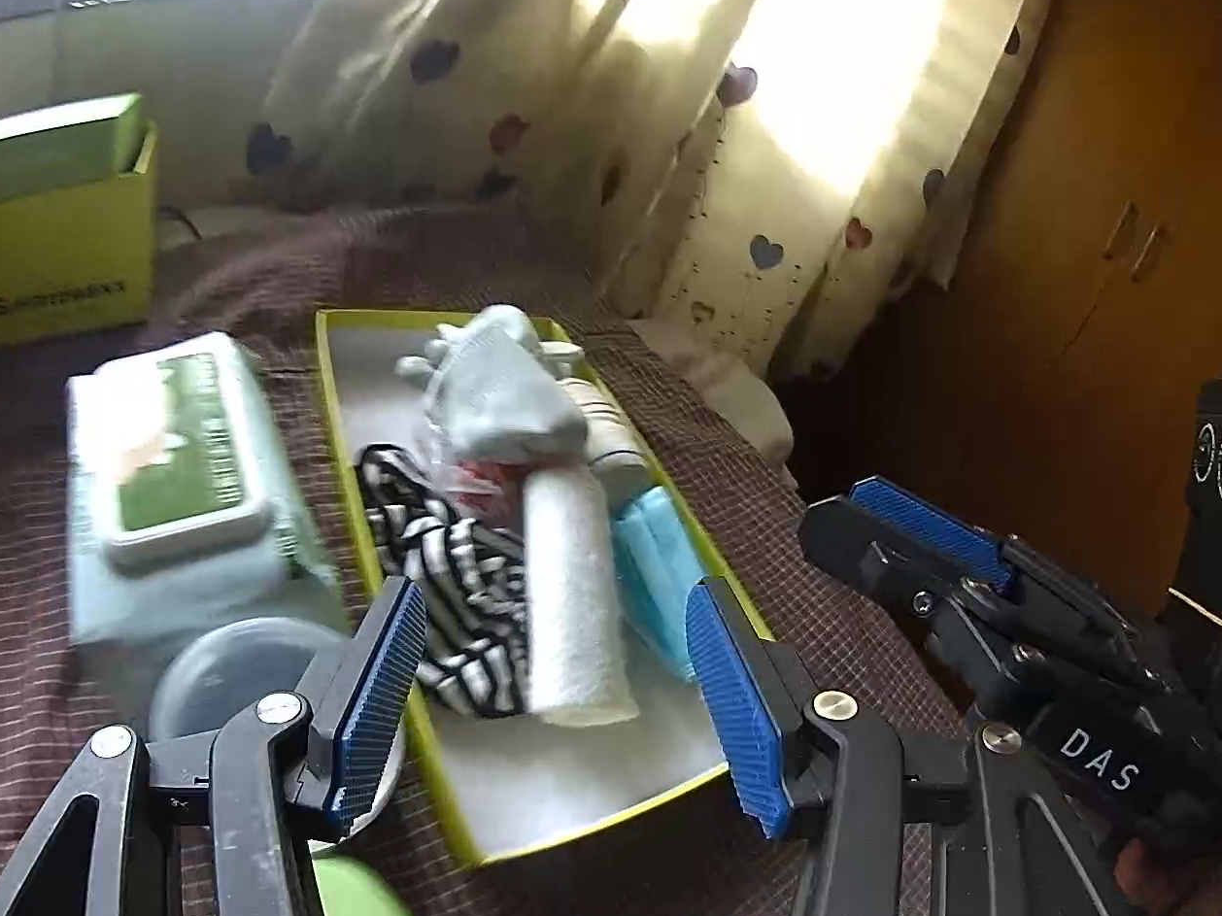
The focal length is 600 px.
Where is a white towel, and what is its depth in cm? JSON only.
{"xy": [578, 679], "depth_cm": 20.0}
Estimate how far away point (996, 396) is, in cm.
73.6
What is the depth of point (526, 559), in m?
0.23
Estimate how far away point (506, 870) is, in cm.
17.0
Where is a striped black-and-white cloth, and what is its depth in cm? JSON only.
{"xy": [464, 565], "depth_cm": 21.1}
